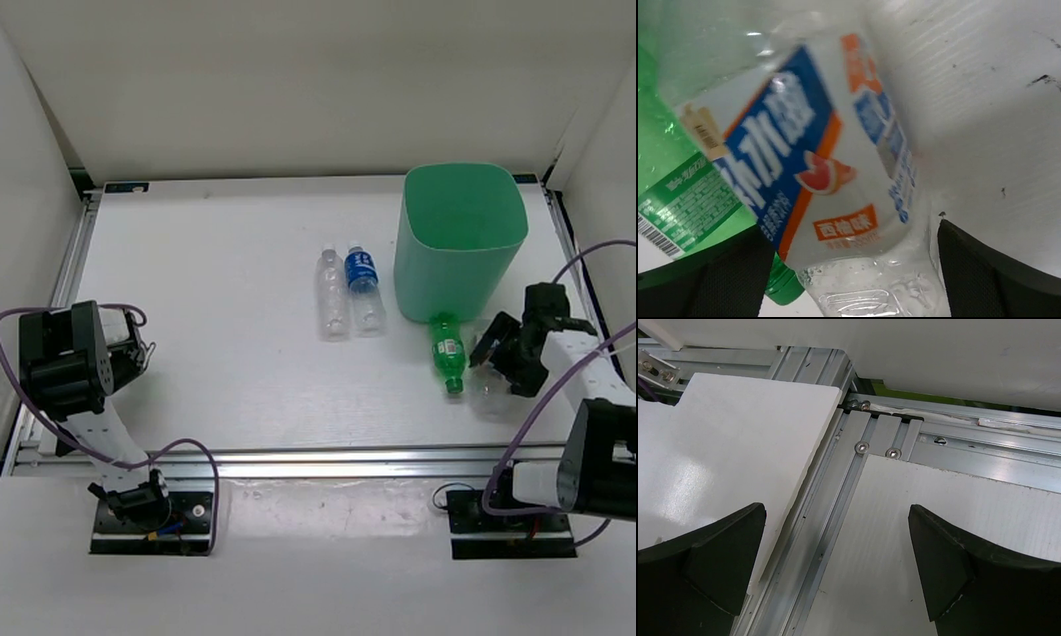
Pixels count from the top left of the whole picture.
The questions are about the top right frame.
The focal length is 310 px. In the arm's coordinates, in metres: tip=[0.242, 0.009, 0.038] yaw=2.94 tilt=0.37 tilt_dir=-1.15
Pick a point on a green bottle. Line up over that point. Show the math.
Green bottle: at (659, 156)
Spot straight below the gripper: (870, 193)
Error right in the image ≈ -0.082 m
Error up in the image ≈ 0.037 m
Image right, in the arm's axes = (cos(yaw), sin(yaw)) = (cos(2.94), sin(2.94)) = (-0.980, 0.200)
Image up, in the arm's axes = (-sin(yaw), cos(yaw)) = (-0.200, -0.980)
Move = error right × image right + error up × image up = -0.082 × (-0.980, 0.200) + 0.037 × (-0.200, -0.980) = (0.073, -0.053) m
New position = tip + move = (0.242, 0.009) + (0.073, -0.053) = (0.315, -0.044) m
Distance to move = √(0.073² + (-0.053)²) = 0.090 m
Lined up before the move (within 0.02 m)? 0.090 ≥ 0.02, so no
